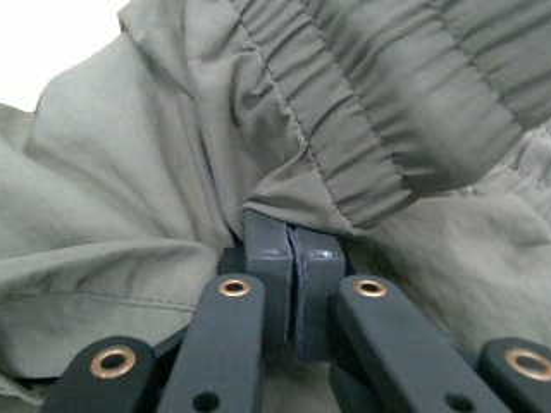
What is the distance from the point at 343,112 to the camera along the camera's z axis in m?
0.081

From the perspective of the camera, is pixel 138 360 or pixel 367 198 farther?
pixel 367 198

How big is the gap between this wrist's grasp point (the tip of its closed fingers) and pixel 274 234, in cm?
2.4

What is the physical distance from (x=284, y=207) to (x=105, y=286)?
0.049m

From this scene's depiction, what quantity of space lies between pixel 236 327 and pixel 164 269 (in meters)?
0.041

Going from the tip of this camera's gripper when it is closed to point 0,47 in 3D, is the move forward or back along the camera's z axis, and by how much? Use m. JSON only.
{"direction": "forward", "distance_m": 0.049}

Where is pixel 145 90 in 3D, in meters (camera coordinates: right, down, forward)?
(-0.038, -0.034, 0.108)

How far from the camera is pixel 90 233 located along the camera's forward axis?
9.8 centimetres

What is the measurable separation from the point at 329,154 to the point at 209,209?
0.040 m

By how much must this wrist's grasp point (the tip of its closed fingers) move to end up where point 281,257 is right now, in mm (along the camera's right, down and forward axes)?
(0, 4, -32)

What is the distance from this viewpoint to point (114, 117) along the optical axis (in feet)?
0.351

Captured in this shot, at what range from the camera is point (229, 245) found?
0.103m

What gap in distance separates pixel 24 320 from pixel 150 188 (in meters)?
0.046

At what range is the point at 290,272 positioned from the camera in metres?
0.081

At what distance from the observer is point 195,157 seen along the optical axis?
106 millimetres

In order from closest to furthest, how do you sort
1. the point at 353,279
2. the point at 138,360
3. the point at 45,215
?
1. the point at 138,360
2. the point at 353,279
3. the point at 45,215

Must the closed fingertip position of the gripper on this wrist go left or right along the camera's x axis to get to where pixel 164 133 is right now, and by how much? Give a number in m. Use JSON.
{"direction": "left", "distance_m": 0.034}

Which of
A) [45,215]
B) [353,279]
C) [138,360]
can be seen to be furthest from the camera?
[45,215]

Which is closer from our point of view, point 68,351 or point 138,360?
point 138,360

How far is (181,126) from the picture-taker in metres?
0.108

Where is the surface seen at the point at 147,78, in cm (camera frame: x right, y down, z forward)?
(-3.8, -3.8, 10.8)

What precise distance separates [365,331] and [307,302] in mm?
21

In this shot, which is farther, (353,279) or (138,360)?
(353,279)

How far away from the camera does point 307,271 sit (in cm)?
8.0

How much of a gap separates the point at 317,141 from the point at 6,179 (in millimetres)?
89

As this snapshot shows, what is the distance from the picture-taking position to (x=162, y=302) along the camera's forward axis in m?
0.092

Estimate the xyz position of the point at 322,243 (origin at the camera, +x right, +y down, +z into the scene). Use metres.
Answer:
(0.011, 0.008, 0.086)
